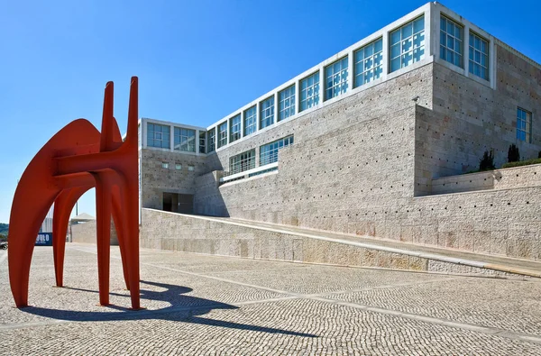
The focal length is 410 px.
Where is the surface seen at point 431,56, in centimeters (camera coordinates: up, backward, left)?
(682, -2280, -901)

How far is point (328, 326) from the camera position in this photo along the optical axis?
570cm

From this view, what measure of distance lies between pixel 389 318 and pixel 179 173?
137ft

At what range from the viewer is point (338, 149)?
82.7ft

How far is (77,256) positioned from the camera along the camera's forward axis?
22.5 meters

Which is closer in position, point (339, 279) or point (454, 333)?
point (454, 333)

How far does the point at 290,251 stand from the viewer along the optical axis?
17.1 meters

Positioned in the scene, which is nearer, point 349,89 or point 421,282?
point 421,282

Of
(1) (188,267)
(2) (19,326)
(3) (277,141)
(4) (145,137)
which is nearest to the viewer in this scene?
(2) (19,326)

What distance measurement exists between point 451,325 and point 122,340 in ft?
14.6

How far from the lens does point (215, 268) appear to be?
1491cm

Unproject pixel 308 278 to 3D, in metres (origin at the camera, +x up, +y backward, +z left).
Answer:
(-2.76, -11.11, -1.05)

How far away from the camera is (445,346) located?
186 inches

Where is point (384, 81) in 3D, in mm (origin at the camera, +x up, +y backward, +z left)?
(6078, -25641, -7185)

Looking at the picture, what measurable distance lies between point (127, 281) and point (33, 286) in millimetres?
2772

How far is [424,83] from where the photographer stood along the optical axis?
2308cm

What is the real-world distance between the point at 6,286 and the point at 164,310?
6.15m

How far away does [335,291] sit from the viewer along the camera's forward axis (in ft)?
29.2

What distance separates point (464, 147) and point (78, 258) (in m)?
21.9

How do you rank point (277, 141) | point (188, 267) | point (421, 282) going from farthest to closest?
point (277, 141), point (188, 267), point (421, 282)

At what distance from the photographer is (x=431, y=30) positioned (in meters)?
22.9

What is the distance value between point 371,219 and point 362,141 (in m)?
4.62

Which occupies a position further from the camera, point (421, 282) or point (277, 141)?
point (277, 141)
